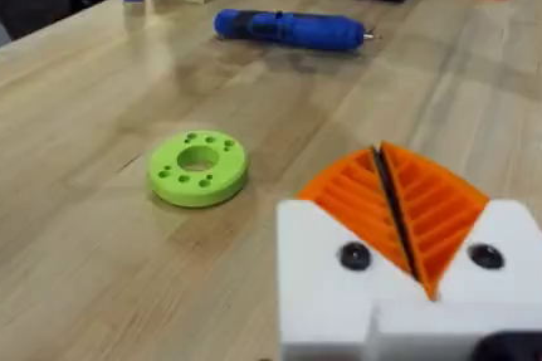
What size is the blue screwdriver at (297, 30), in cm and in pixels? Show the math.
Real size ≈ 21.4 cm
Edge pixels: (214, 25), (369, 35)
Size in the image = √((369 − 214)² + (35 − 25)²) = 155 px
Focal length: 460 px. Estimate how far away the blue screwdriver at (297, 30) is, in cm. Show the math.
Distance from the camera = focal length × real size / size in the image = 460 × 21.4 / 155 = 63.5 cm
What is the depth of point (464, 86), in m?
0.569
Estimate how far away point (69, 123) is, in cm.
48.8
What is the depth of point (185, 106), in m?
0.518
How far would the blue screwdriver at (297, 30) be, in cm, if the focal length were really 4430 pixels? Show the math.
Distance from the camera = focal length × real size / size in the image = 4430 × 21.4 / 155 = 611.6 cm
